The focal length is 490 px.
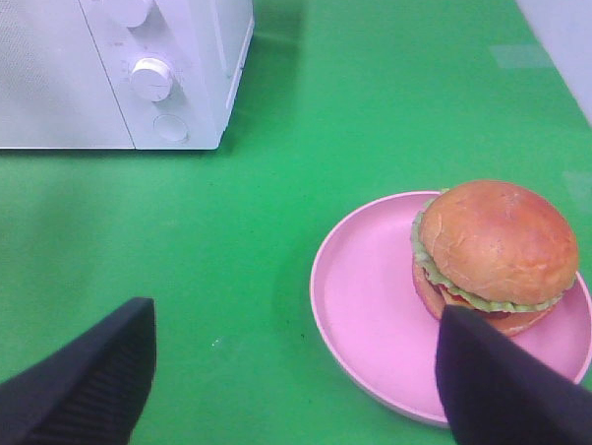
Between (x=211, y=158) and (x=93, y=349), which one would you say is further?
(x=211, y=158)

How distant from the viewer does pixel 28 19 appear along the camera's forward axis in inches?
16.59

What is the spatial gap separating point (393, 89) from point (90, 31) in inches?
13.28

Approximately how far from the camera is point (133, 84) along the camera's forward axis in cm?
44.8

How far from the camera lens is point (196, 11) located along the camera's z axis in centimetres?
43.4

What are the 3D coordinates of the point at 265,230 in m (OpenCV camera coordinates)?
(-0.029, 0.008, 0.465)

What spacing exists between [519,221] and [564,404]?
0.274 m

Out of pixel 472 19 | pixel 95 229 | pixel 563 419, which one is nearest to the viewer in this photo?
pixel 563 419

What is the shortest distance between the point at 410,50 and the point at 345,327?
41.1cm

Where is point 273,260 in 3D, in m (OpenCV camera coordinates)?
(-0.020, 0.034, 0.442)

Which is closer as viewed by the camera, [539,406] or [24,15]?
[539,406]

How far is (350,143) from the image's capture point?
21.01 inches

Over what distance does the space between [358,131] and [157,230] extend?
0.240m

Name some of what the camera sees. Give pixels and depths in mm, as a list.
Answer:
- pink plate (369, 313): 398 mm
- burger (496, 249): 323 mm

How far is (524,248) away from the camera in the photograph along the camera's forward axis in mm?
320

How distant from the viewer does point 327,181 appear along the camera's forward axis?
0.500m

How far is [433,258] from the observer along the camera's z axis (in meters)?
0.354

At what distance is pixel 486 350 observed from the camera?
102mm
